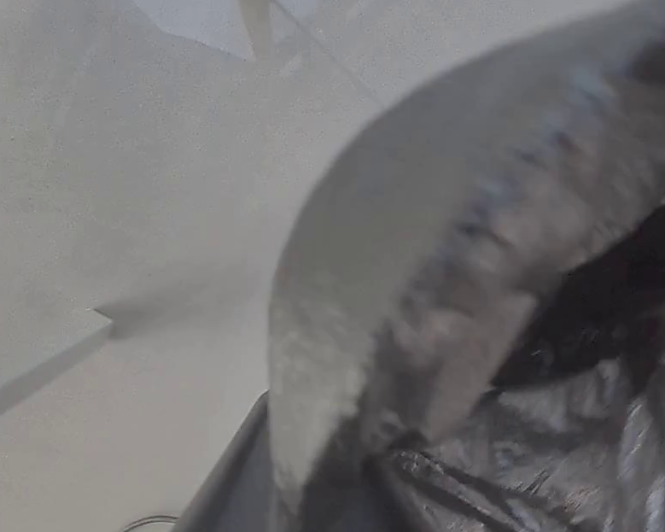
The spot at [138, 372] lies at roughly 0.36m from the camera.
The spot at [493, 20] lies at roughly 0.34m from the camera.
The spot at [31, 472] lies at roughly 0.36m from the camera.
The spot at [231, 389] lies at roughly 0.37m from the camera.
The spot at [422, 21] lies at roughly 0.34m from the camera.
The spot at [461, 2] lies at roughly 0.34m from the camera.
